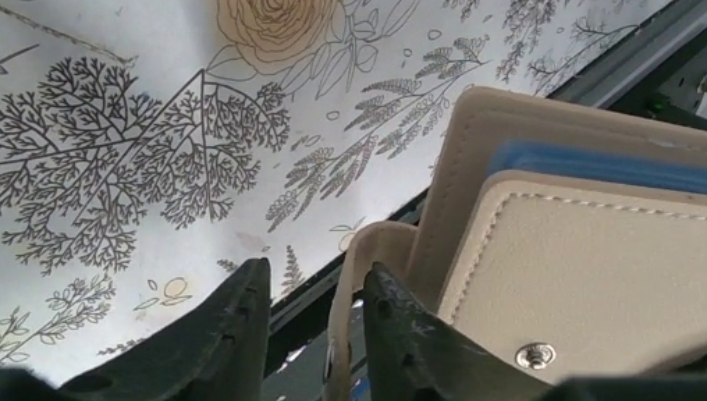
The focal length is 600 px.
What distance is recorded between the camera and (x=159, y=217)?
0.530ft

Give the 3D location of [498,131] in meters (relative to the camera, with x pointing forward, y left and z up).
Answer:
(0.117, -0.028, 0.013)

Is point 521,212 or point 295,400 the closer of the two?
point 521,212

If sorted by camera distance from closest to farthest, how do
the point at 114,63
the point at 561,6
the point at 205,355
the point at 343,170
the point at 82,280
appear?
1. the point at 205,355
2. the point at 114,63
3. the point at 82,280
4. the point at 343,170
5. the point at 561,6

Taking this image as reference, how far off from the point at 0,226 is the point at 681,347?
15.4cm

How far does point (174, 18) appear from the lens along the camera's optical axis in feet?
0.449

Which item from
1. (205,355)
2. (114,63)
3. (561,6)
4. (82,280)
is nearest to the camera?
(205,355)

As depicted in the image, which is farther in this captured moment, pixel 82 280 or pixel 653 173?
pixel 82 280

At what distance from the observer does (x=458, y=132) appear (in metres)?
0.119

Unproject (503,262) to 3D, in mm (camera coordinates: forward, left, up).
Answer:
(117, -29, -12)

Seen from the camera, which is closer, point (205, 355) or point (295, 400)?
point (205, 355)

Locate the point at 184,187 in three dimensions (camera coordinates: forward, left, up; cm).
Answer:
(16.2, 4.6, 0.4)

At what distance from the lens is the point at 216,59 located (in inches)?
5.89

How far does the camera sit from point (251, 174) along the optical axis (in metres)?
0.178

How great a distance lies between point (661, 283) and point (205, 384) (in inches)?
3.71

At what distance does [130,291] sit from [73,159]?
0.047 m

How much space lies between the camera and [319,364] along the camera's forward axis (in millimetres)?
257

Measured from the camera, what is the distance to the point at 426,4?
195mm

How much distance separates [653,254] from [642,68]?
0.268 meters

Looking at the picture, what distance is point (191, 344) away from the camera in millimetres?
88

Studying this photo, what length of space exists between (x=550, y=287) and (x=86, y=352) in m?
0.126

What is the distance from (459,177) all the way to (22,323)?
0.114m

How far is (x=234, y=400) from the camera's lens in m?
0.084
